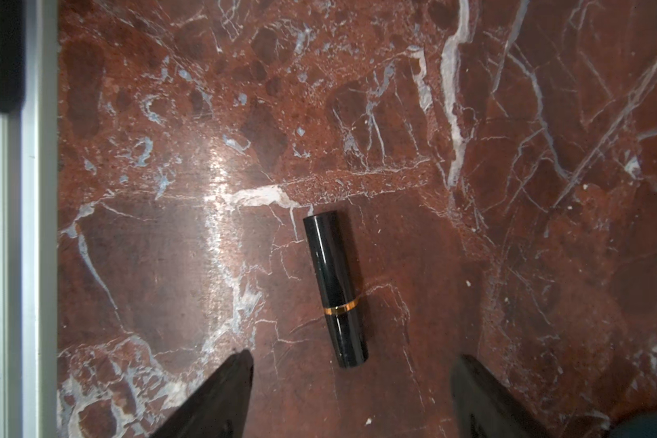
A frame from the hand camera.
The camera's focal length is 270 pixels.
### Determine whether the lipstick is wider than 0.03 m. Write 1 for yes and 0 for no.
0

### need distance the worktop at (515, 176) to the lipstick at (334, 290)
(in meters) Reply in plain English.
I get 0.126 m.

